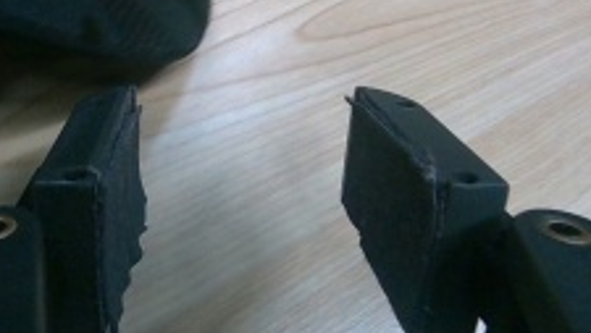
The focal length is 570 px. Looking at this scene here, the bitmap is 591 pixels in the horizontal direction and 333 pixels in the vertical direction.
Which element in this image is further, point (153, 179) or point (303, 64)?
point (303, 64)

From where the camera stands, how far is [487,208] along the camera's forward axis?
7.8 cm

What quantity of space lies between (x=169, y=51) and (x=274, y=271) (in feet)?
0.182

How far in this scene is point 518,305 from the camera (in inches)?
2.88

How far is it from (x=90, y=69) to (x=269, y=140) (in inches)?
1.79

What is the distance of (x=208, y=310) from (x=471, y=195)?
0.191 feet

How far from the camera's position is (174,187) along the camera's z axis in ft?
0.398

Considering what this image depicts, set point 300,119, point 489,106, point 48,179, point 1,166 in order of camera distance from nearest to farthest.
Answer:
point 48,179 → point 1,166 → point 300,119 → point 489,106

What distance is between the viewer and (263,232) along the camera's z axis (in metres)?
0.125

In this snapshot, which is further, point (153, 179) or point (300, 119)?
point (300, 119)

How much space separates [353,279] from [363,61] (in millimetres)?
62

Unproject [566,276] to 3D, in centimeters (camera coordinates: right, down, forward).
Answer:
(2.8, 1.1, 6.7)

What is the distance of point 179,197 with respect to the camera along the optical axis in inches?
4.76

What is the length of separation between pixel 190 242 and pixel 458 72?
96 millimetres

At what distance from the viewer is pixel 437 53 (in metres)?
0.171

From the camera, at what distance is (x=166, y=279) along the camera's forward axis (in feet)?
0.368

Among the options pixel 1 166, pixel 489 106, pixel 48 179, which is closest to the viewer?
pixel 48 179

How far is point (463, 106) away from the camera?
0.165m

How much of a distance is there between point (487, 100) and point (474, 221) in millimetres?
100

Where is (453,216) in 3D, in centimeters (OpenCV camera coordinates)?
(1.9, 0.6, 7.7)

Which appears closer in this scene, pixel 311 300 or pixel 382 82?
pixel 311 300

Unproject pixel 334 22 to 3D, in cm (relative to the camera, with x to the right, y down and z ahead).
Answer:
(1.1, -4.1, 16.2)

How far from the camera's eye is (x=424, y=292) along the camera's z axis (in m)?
0.081
